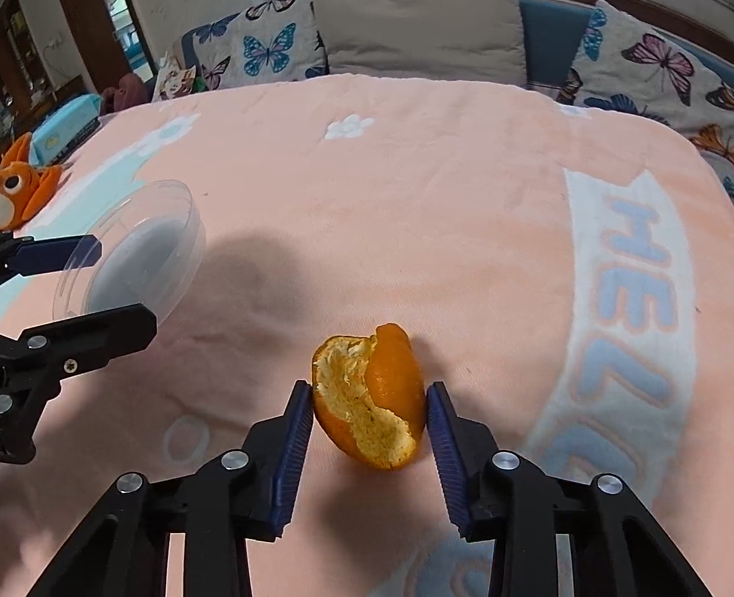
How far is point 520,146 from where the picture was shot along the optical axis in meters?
0.236

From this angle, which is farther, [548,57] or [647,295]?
[548,57]

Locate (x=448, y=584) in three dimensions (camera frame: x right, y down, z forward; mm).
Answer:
(29, 102, 96)

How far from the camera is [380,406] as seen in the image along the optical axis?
0.111 metres

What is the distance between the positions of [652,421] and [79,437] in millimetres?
290

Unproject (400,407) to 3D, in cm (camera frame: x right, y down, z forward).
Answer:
(1.1, 3.5, 11.1)

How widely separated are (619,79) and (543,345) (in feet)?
2.891

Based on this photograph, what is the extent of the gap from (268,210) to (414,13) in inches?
33.39

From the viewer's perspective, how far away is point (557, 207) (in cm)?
19.5

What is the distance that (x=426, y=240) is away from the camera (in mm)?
191

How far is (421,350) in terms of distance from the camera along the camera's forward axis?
0.154 metres

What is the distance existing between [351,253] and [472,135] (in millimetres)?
146

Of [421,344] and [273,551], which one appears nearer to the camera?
[273,551]

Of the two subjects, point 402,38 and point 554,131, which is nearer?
point 554,131

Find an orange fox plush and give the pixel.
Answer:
(10, 186)

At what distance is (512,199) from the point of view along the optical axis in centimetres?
20.2

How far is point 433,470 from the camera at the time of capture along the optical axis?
0.403 ft

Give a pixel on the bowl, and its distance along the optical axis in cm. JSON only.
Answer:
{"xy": [144, 256], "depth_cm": 14.9}

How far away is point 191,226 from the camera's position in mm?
138
